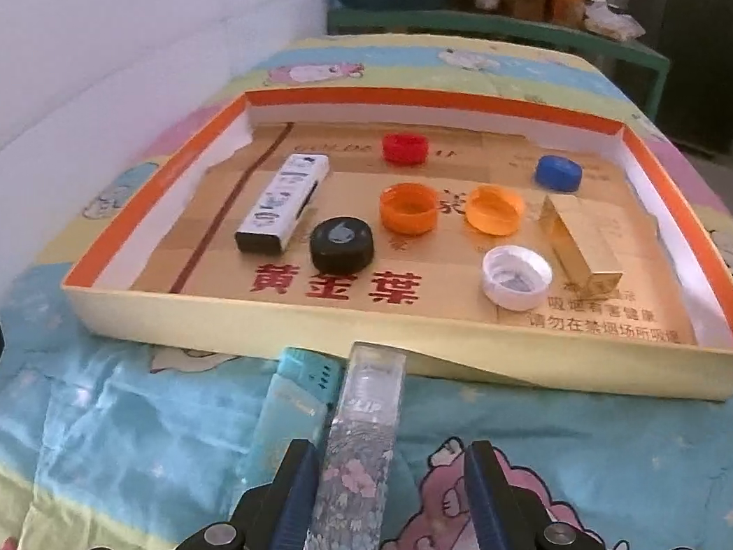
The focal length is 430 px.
please estimate depth for the white cap
Answer: About 18.4 cm.
Looking at the white cap, how wide is it?
Answer: About 3.0 cm.
